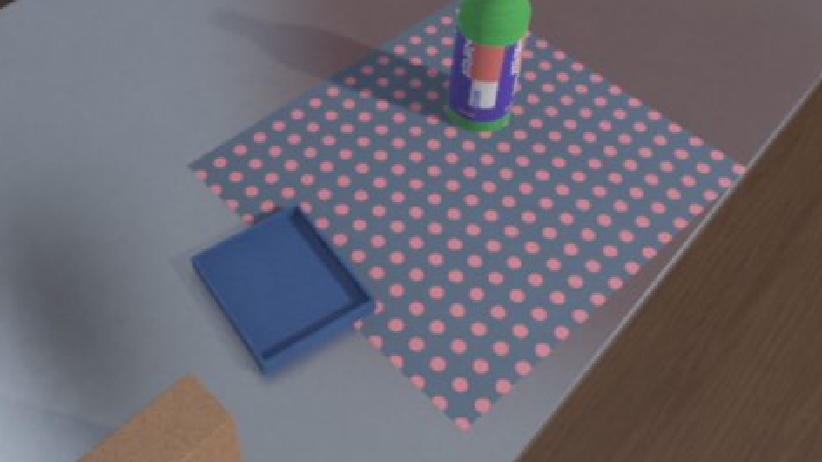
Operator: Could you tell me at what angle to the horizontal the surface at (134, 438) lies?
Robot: 0°
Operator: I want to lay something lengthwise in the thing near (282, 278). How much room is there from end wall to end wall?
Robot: 12.2 centimeters
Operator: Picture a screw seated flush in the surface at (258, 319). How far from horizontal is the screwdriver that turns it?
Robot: 90°
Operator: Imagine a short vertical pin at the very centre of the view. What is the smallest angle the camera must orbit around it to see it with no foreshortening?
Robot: 53°
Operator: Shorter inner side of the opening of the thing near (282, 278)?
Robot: 10.6 centimeters
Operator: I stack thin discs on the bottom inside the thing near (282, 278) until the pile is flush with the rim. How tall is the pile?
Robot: 1.2 centimeters
